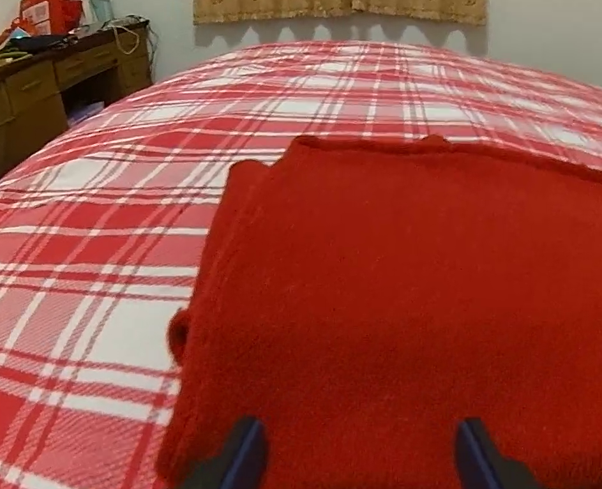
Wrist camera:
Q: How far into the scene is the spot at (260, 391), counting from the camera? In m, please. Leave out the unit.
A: 0.113
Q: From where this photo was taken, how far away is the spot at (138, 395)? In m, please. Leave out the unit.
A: 0.134
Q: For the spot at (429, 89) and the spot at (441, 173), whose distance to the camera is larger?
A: spot at (429, 89)
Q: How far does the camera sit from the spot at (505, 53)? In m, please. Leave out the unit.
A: 1.700
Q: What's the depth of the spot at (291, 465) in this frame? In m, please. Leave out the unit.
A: 0.099
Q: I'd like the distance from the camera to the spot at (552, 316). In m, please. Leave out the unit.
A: 0.129
